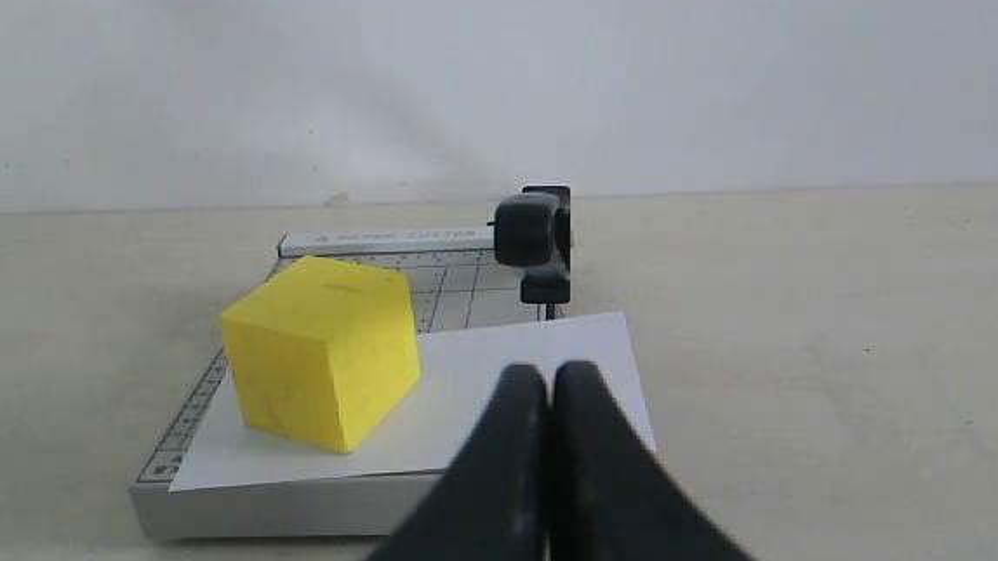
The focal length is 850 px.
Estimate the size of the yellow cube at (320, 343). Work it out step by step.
Actual size ≈ 9.4 cm
Endpoints: (308, 257), (335, 449)
Size in the image = √((335 - 308)² + (449 - 257)²) = 194 px
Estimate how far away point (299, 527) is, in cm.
38.2
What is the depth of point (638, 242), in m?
0.624
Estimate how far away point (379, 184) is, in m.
0.708
